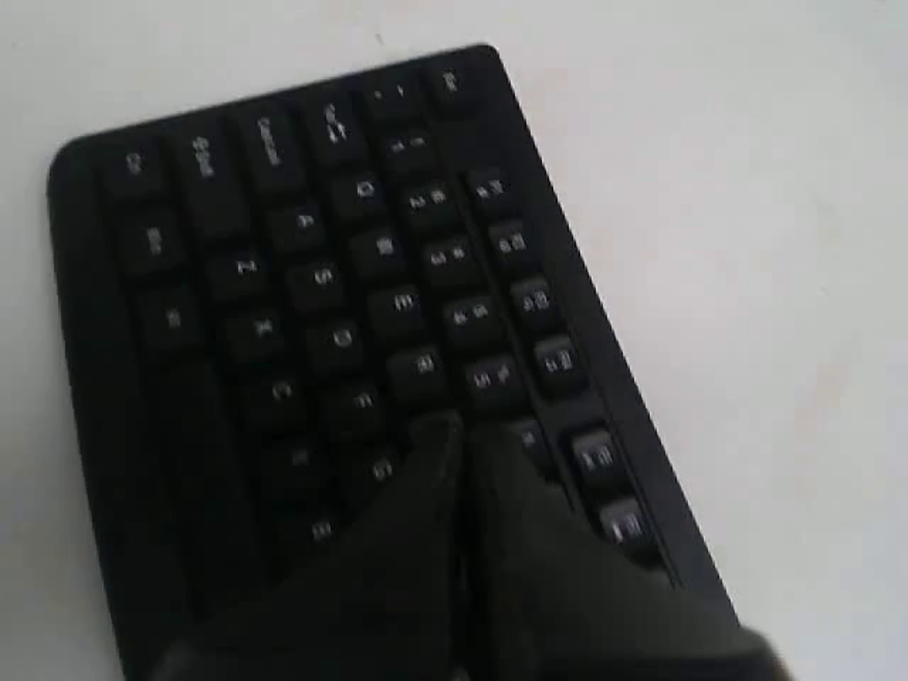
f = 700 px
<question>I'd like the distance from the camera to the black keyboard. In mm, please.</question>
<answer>191 mm.</answer>
